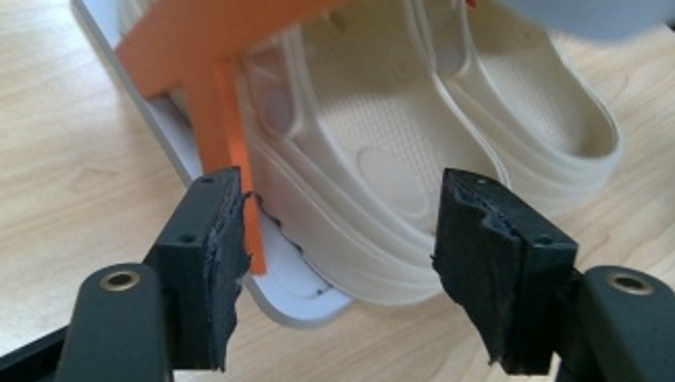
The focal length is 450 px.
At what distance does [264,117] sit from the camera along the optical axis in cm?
18.1

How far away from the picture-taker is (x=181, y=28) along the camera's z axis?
0.159 meters

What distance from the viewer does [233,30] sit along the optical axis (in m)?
0.133

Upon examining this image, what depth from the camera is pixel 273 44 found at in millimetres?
168

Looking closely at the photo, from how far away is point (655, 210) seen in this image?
13.14 inches

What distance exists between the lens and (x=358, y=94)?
0.230m

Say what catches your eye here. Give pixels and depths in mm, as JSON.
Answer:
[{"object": "bottom plate", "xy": [293, 295], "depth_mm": 195}]

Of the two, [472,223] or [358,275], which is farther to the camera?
[358,275]

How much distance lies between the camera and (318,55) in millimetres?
242

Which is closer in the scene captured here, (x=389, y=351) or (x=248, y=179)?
(x=248, y=179)

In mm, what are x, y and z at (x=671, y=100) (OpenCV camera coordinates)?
(299, -81, 432)

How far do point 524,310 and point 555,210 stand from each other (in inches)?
7.23

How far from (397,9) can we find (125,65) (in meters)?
0.138

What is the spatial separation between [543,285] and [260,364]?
0.452 ft

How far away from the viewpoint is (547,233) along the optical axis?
3.17 inches

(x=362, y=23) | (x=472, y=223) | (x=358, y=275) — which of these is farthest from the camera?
(x=362, y=23)

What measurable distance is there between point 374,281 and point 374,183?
0.145 ft

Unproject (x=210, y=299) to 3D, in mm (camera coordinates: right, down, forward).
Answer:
(-22, 19, 77)
